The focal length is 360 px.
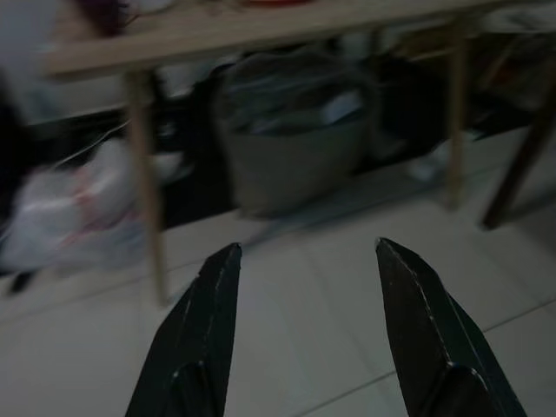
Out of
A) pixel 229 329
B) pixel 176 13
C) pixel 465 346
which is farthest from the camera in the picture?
pixel 176 13

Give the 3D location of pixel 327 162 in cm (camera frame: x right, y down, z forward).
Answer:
(13.4, -13.1, 104.7)

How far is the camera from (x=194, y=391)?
0.068m

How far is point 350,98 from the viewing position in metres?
0.971

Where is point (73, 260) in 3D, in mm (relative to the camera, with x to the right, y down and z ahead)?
(-621, 162, 1032)

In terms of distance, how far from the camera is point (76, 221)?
40.15 inches

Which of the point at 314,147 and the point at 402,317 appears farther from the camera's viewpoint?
the point at 314,147

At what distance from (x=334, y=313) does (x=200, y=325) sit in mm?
921

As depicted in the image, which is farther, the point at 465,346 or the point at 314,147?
the point at 314,147

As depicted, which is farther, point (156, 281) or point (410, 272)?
point (156, 281)

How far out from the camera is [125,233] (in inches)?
43.28

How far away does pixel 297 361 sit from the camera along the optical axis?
0.860 metres

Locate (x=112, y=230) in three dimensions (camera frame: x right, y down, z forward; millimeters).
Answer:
(-523, 77, 1075)

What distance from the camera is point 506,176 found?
100.1 centimetres

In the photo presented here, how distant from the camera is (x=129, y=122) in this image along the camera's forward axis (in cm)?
74.0

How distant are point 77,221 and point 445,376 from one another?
114.7cm

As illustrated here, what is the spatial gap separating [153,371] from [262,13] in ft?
2.727

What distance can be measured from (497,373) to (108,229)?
116.0 centimetres

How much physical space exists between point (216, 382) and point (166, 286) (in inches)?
40.32

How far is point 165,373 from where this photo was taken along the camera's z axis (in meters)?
0.064

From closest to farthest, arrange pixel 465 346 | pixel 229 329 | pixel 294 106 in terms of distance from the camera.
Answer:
pixel 465 346
pixel 229 329
pixel 294 106

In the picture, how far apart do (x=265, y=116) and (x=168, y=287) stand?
0.568 m

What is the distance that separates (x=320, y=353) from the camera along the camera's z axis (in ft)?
2.860
